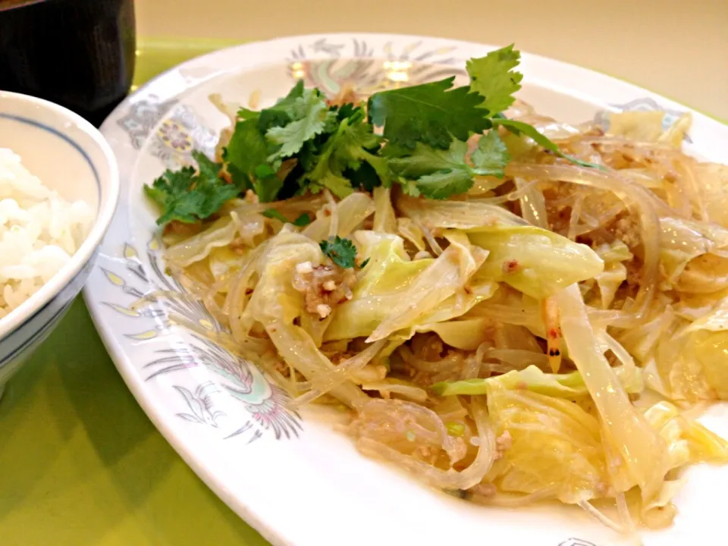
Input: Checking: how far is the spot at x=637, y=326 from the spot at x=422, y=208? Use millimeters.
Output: approximately 64 millimetres
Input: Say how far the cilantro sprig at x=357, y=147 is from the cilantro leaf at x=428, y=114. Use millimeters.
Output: approximately 20 millimetres
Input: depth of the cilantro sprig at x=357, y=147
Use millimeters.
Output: approximately 244 millimetres
